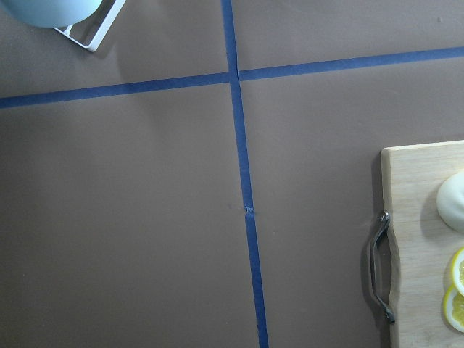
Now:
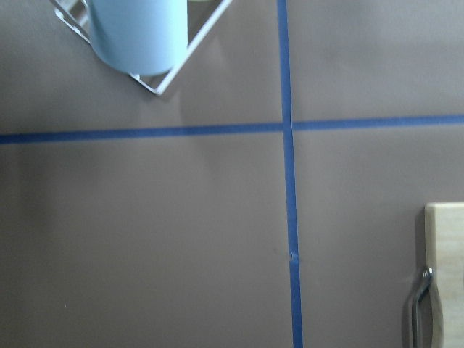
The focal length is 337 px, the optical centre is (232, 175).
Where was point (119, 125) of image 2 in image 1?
[55, 86]
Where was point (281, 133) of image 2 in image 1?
[228, 83]
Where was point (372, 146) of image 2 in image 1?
[324, 91]
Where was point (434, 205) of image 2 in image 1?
[389, 148]
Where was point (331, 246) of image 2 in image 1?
[287, 198]
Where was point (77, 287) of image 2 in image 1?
[33, 257]
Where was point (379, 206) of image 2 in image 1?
[334, 153]
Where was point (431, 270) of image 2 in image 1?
[387, 214]
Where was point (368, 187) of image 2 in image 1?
[322, 134]
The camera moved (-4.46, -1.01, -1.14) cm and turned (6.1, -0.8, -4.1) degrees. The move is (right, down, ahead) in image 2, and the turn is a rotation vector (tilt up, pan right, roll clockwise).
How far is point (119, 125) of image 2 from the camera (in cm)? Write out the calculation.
Same point in image 1: (55, 86)
Lens distortion: small
With the camera's turn undone = (55, 86) rotated by (-6.1, 0.8, 4.1) degrees = (70, 112)
Parallax in x = 70 - 119 = -49 px
Pixels from centre = 70 - 232 = -162 px
Depth = (focal length * move right - pixels from centre * move ahead) / parallax = (337 * (-4.46) - (-162) * (-1.14)) / (-49) = (-1503.02 - 184.68) / (-49) = -1687.7 / (-49) = 34.4 cm
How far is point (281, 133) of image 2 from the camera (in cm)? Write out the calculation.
Same point in image 1: (228, 83)
Lens distortion: small
With the camera's turn undone = (228, 83) rotated by (-6.1, 0.8, 4.1) degrees = (238, 121)
Parallax in x = 238 - 281 = -43 px
Pixels from centre = 238 - 232 = 6 px
Depth = (focal length * move right - pixels from centre * move ahead) / parallax = (337 * (-4.46) - 6 * (-1.14)) / (-43) = (-1503.02 - (-6.84)) / (-43) = -1496.18 / (-43) = 34.8 cm
